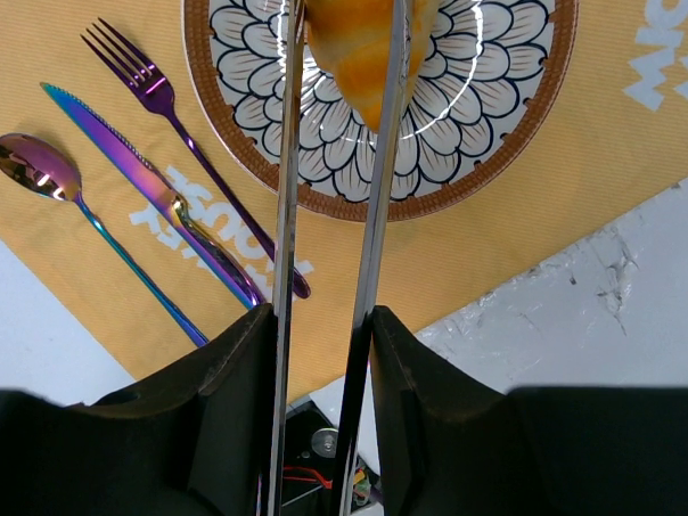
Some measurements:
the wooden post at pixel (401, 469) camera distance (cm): Not visible.
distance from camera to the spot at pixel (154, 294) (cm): 33
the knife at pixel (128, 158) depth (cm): 30
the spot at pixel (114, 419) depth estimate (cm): 4
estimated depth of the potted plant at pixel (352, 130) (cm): Not in the image.
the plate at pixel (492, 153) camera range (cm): 25
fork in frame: Yes.
